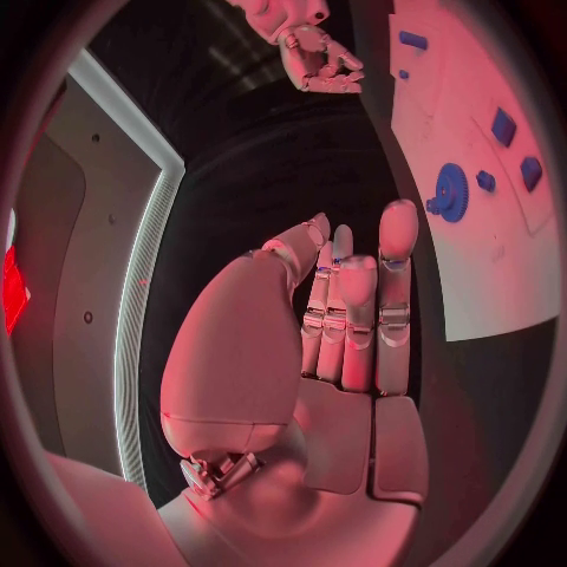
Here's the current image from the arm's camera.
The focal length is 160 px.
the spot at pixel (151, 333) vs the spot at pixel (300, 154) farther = spot at pixel (151, 333)
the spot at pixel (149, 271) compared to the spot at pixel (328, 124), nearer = spot at pixel (328, 124)
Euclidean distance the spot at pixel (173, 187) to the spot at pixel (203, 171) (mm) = 463
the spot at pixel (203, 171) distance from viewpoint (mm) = 1169
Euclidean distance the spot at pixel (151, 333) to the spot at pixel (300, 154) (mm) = 1407
